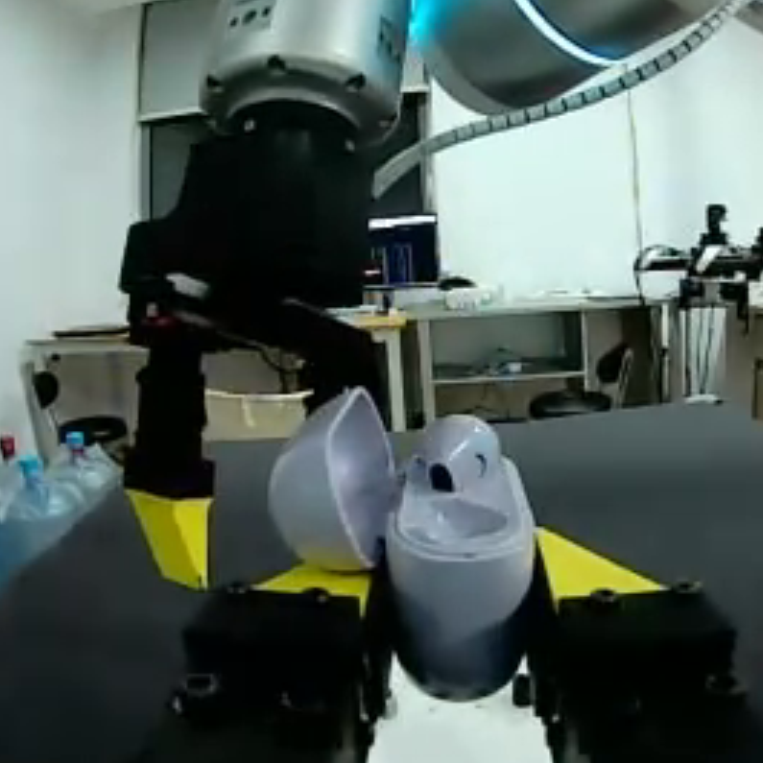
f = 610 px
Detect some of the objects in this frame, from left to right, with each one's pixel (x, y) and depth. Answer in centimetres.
- clear plastic water bottle: [93, 473], 154.9 cm
- computer monitor: [404, 249], 273.6 cm

